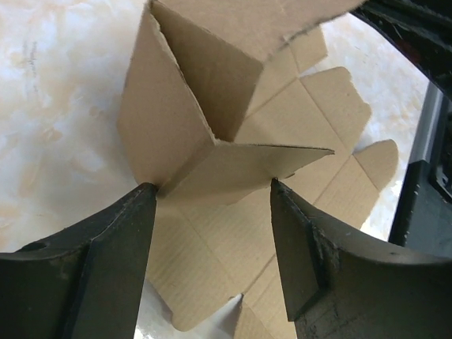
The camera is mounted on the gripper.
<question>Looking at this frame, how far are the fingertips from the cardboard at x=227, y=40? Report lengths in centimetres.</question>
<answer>about 7.8 centimetres</answer>
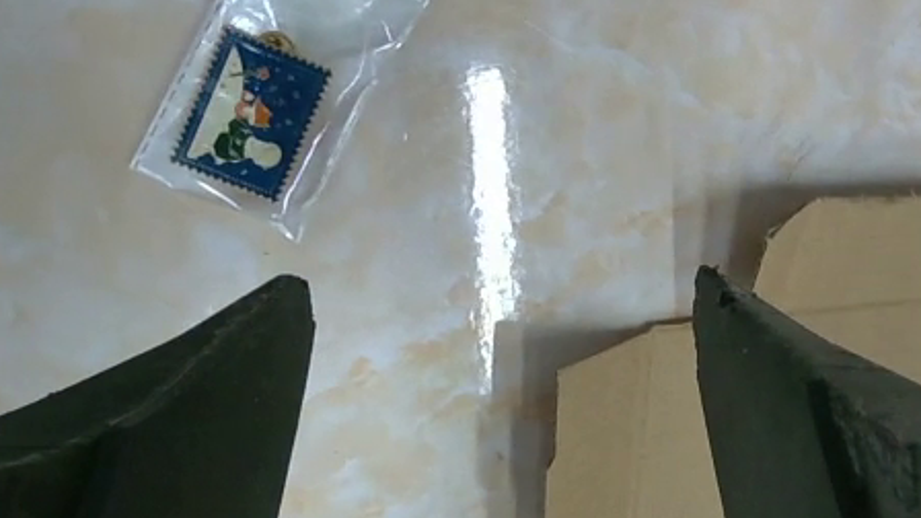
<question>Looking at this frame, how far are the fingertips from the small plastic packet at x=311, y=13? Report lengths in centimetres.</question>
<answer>about 10.8 centimetres</answer>
